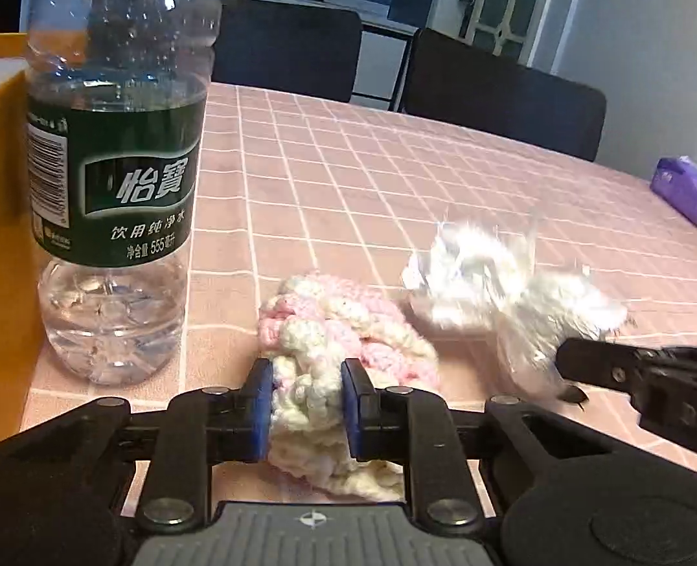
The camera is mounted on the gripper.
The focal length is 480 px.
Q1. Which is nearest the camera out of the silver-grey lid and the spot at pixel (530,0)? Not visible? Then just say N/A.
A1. N/A

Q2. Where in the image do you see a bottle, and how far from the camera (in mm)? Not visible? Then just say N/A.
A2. (118,146), 128 mm

